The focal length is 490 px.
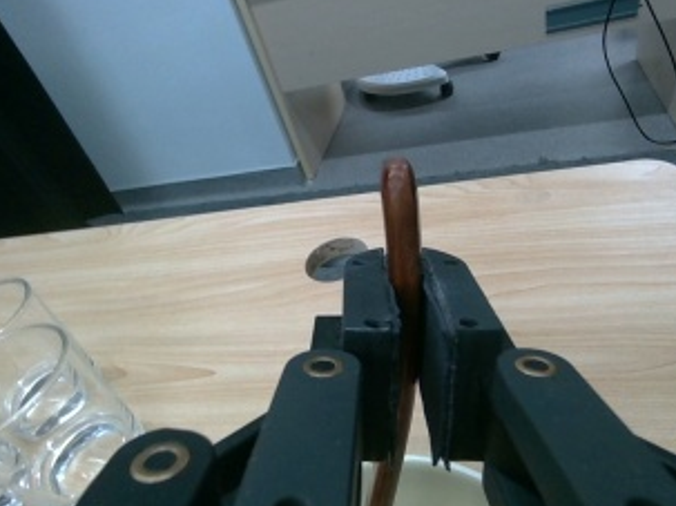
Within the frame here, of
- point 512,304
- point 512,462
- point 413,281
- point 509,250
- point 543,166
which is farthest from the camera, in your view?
point 543,166

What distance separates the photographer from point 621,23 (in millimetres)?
1190

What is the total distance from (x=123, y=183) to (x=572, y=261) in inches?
72.85

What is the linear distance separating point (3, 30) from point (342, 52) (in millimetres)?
918

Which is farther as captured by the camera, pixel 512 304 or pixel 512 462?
pixel 512 304

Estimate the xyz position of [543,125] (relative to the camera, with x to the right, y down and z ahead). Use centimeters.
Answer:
(65.6, -40.6, 151.7)

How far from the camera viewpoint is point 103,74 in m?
1.560

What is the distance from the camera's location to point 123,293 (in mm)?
417

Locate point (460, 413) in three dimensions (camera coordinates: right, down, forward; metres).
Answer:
(0.020, 0.026, 0.078)

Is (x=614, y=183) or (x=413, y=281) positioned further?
(x=614, y=183)

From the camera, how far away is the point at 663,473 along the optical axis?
50 millimetres

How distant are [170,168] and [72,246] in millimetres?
1332

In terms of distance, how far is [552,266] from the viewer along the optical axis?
0.983 feet

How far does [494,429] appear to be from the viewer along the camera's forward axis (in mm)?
72

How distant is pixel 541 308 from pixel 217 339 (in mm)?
212

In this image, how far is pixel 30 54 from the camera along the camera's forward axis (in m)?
1.556

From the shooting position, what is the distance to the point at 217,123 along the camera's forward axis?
1.608 metres

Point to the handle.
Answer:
(402, 215)
